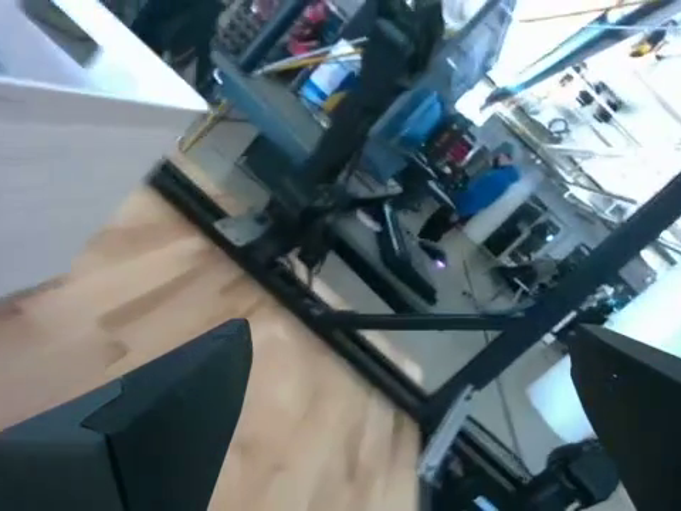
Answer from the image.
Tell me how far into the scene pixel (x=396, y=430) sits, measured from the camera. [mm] 730
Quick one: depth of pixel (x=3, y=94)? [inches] 9.6
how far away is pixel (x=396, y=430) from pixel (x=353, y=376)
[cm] 10.9
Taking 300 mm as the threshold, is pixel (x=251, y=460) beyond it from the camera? yes
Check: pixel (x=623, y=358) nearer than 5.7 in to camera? yes
